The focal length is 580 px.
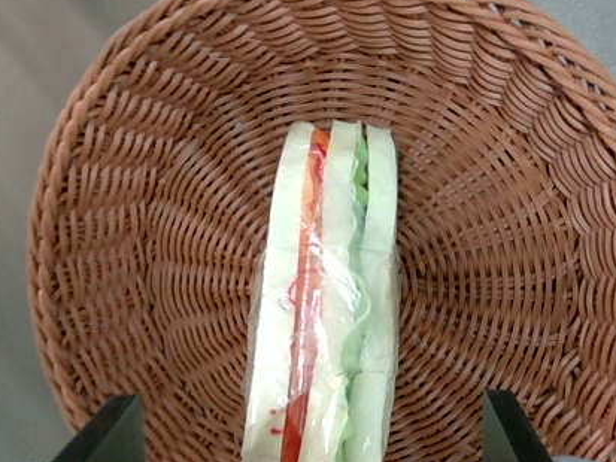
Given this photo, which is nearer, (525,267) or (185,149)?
(525,267)

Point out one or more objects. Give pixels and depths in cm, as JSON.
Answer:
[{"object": "sandwich", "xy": [321, 322], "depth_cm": 20.5}, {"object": "basket", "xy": [588, 195], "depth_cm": 23.2}]

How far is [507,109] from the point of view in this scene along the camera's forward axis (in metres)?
0.25

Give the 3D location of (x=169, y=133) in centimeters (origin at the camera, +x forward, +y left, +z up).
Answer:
(29.9, 7.0, 5.0)

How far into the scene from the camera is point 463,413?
0.28 m

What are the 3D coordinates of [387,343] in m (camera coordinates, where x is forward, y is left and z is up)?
(0.207, -0.028, -0.040)

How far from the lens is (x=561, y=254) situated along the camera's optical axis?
0.846 ft

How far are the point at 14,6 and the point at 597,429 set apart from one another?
37.0 centimetres

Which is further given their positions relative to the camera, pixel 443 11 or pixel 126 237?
pixel 126 237

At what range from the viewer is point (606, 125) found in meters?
0.20

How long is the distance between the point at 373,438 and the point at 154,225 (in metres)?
0.18

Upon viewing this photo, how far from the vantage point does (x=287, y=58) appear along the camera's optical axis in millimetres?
277

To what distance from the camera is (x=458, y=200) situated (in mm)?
263

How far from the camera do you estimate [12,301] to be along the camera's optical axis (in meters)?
0.37

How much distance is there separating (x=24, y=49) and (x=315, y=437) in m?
0.28

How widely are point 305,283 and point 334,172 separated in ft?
0.17

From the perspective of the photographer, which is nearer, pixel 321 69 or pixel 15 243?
pixel 321 69

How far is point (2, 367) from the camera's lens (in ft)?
1.25
